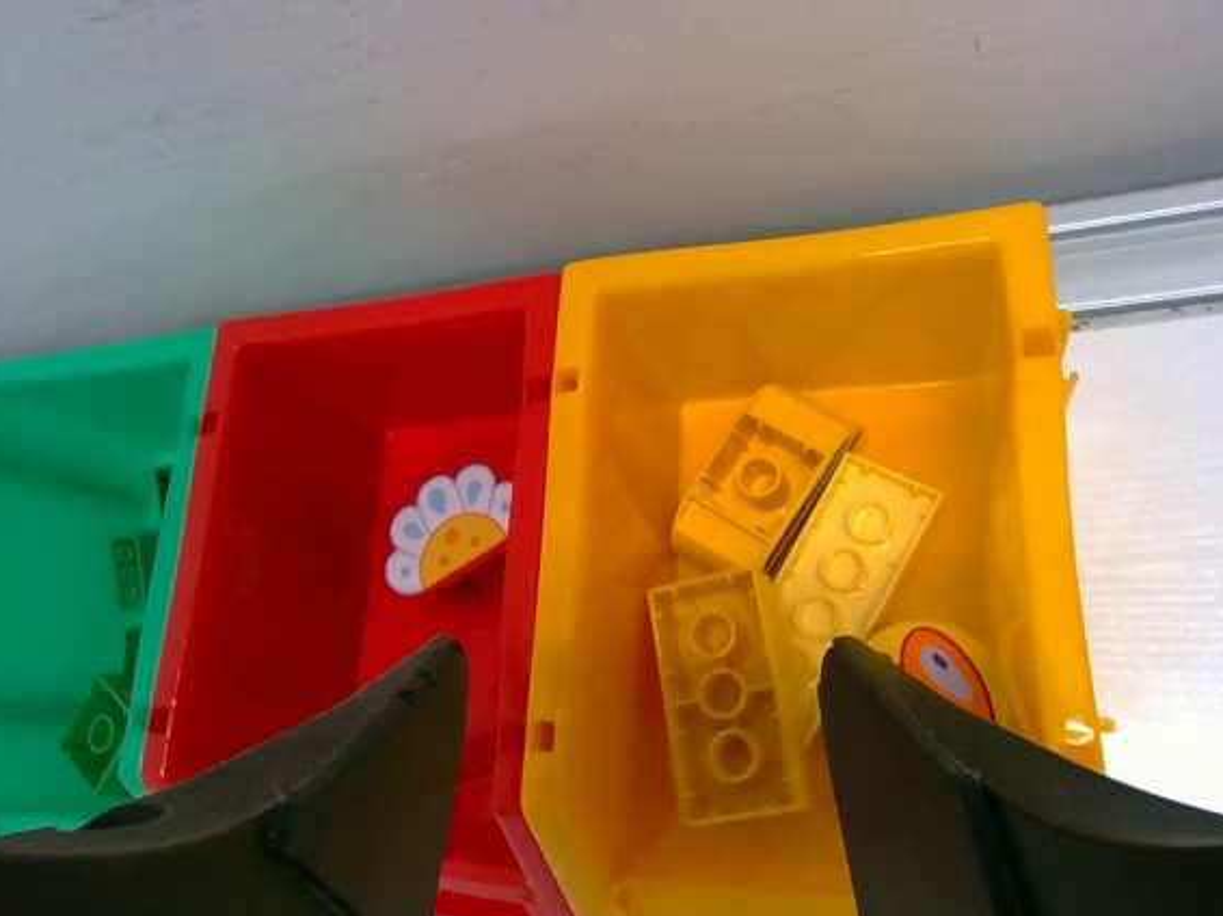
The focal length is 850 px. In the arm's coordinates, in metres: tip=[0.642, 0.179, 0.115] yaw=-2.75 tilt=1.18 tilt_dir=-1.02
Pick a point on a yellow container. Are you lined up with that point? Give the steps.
Yellow container: pixel (919, 333)
Where the gripper would land if lowered straight down: (755, 702)
Gap right in the picture: about 0.051 m
Gap up in the picture: about 0.098 m
Picture right, in the arm's axes = (cos(yaw), sin(yaw)) = (cos(-2.75), sin(-2.75)) = (-0.924, -0.382)
Picture up, in the arm's axes = (-sin(yaw), cos(yaw)) = (0.382, -0.924)
Move = gap right * picture right + gap up * picture up = 0.051 * (-0.924, -0.382) + 0.098 * (0.382, -0.924) = (-0.010, -0.110) m
Goal = tip + move = (0.642, 0.179) + (-0.010, -0.110) = (0.632, 0.069) m
Distance to move = sqrt((-0.010)^2 + (-0.110)^2) = 0.110 m
Lined up (within 0.02 m)? 0.110 >= 0.02, so no
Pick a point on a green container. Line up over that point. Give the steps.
Green container: pixel (74, 443)
Where the gripper would land if lowered straight down: (755, 702)
Gap right in the picture: about -0.266 m
Gap up in the picture: about 0.109 m
Picture right, in the arm's axes = (cos(yaw), sin(yaw)) = (cos(-2.75), sin(-2.75)) = (-0.924, -0.382)
Picture up, in the arm's axes = (-sin(yaw), cos(yaw)) = (0.382, -0.924)
Move = gap right * picture right + gap up * picture up = -0.266 * (-0.924, -0.382) + 0.109 * (0.382, -0.924) = (0.287, 0.001) m
Goal = tip + move = (0.642, 0.179) + (0.287, 0.001) = (0.929, 0.180) m
Distance to move = sqrt(0.287^2 + 0.001^2) = 0.287 m
Lined up before moving (within 0.02 m)? 0.287 >= 0.02, so no
